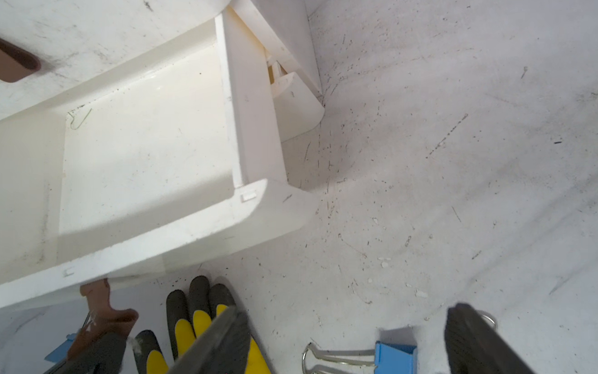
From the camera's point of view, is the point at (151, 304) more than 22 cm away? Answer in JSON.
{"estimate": true}
